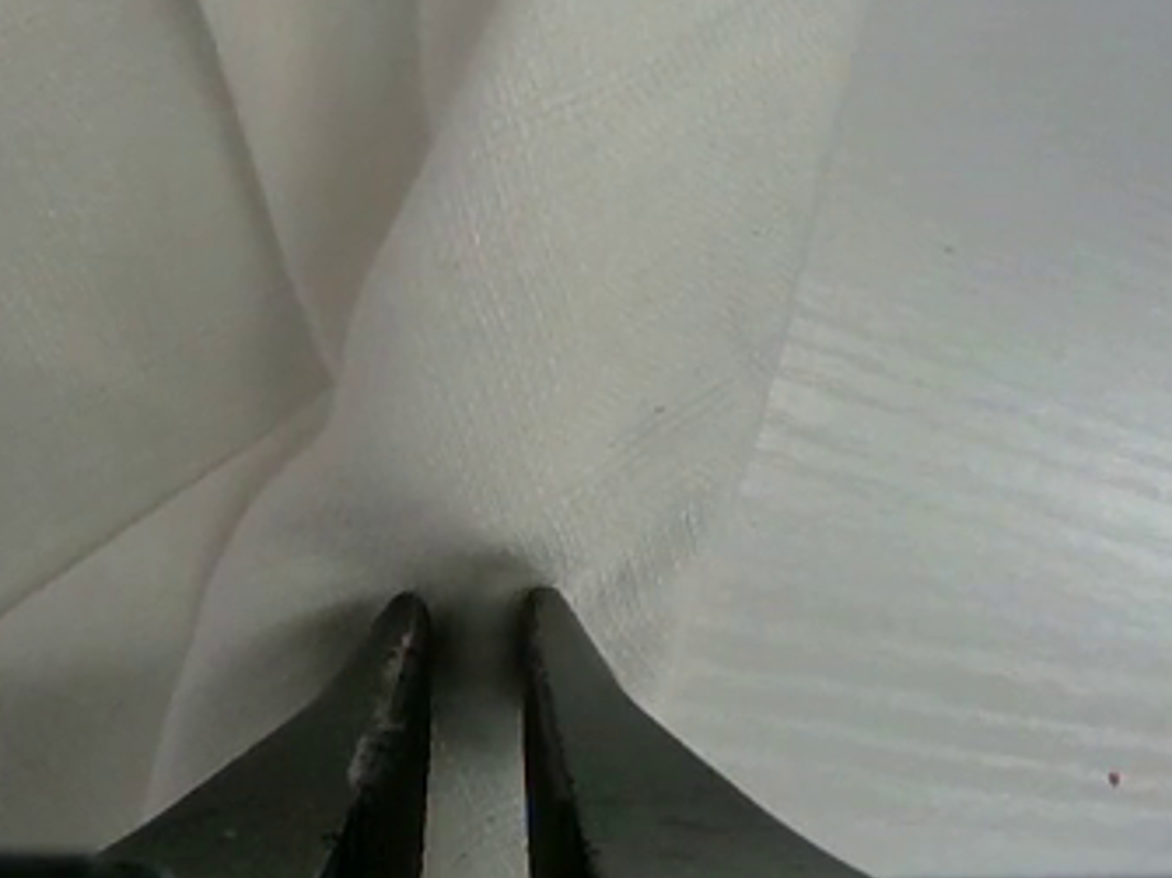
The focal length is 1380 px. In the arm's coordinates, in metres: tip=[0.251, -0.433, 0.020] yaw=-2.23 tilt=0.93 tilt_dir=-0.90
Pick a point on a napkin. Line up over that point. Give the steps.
Napkin: at (634, 201)
Spot straight below the gripper: (456, 617)
Gap right in the image ≈ 0.019 m
Gap up in the image ≈ 0.047 m
Image right, in the arm's axes = (cos(yaw), sin(yaw)) = (cos(-2.23), sin(-2.23)) = (-0.612, -0.790)
Image up, in the arm's axes = (-sin(yaw), cos(yaw)) = (0.790, -0.612)
Move = gap right × image right + gap up × image up = 0.019 × (-0.612, -0.790) + 0.047 × (0.790, -0.612) = (0.026, -0.044) m
New position = tip + move = (0.251, -0.433) + (0.026, -0.044) = (0.277, -0.477) m
Distance to move = √(0.026² + (-0.044)²) = 0.051 m
Lined up already (within 0.02 m)? 0.051 ≥ 0.02, so no
